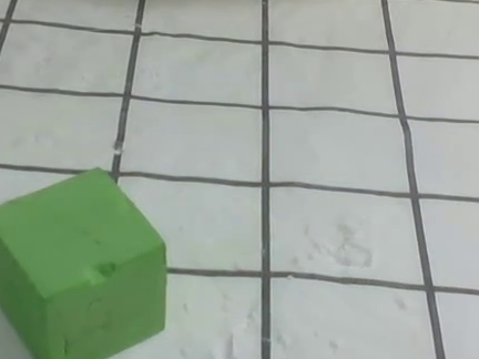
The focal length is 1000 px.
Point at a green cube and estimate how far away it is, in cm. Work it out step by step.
Pixel: (73, 270)
Edge pixels: (38, 190), (121, 351)
Apparent size = √((121 - 38)² + (351 - 190)²) = 181 px
Physical size ≈ 4.7 cm
Distance from the camera = focal length · physical size / apparent size = 1000 · 4.7 / 181 = 26.0 cm
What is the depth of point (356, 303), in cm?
28.5
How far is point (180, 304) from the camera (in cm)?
28.1
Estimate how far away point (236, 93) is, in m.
0.351
